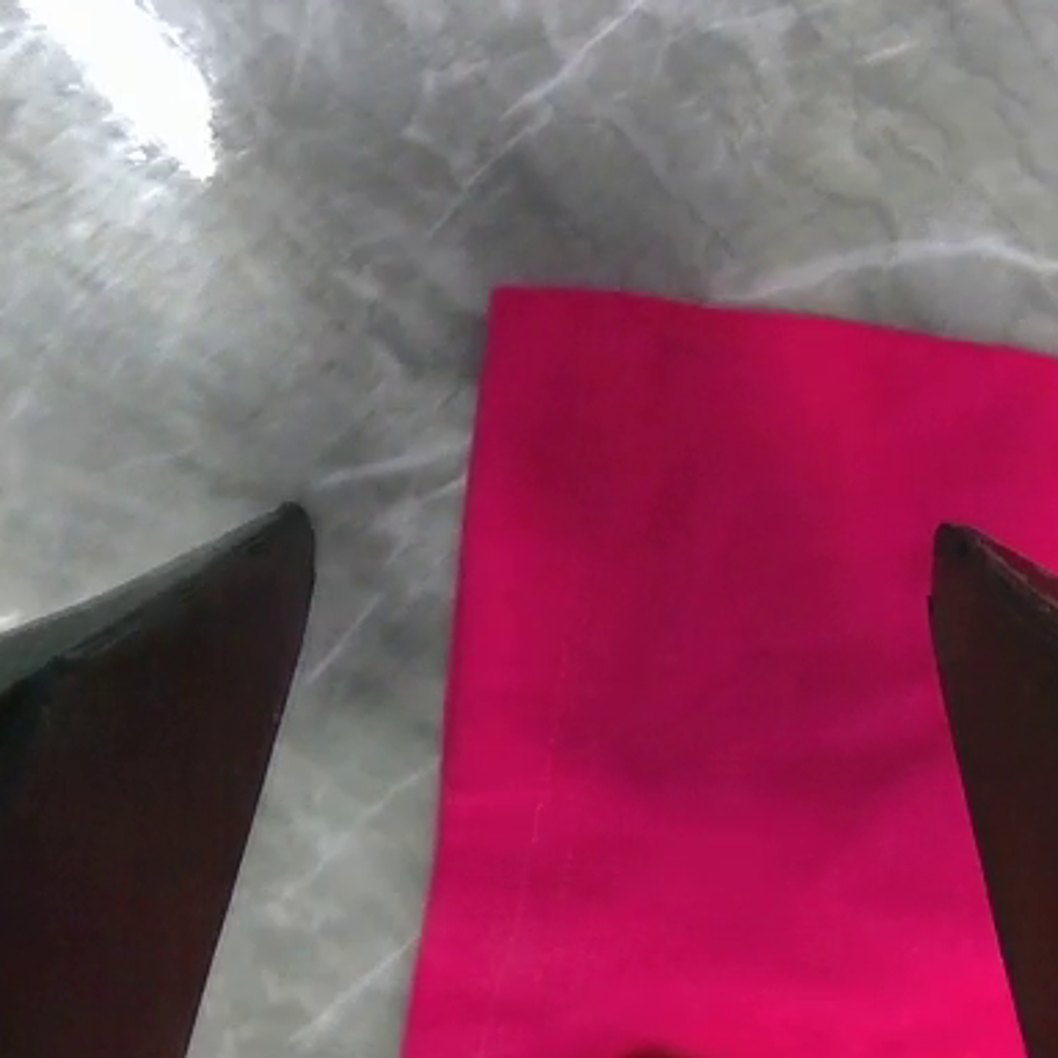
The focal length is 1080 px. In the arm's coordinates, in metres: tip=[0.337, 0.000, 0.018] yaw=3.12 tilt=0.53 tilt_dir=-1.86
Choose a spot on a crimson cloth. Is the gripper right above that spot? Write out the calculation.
Crimson cloth: pixel (709, 861)
Where the gripper would land: (611, 517)
Gap right in the image ≈ 0.016 m
Gap up in the image ≈ -0.068 m
Image right, in the arm's axes = (cos(yaw), sin(yaw)) = (cos(3.12), sin(3.12)) = (-1.000, 0.022)
Image up, in the arm's axes = (-sin(yaw), cos(yaw)) = (-0.022, -1.000)
Move = gap right · image right + gap up · image up = 0.016 · (-1.000, 0.022) + (-0.068) · (-0.022, -1.000) = (-0.015, 0.068) m
Goal = tip + move = (0.337, 0.000) + (-0.015, 0.068) = (0.322, 0.068) m
Length of the move = √((-0.015)² + 0.068²) = 0.070 m
Lined up (within 0.02 m)? 0.070 ≥ 0.02, so no
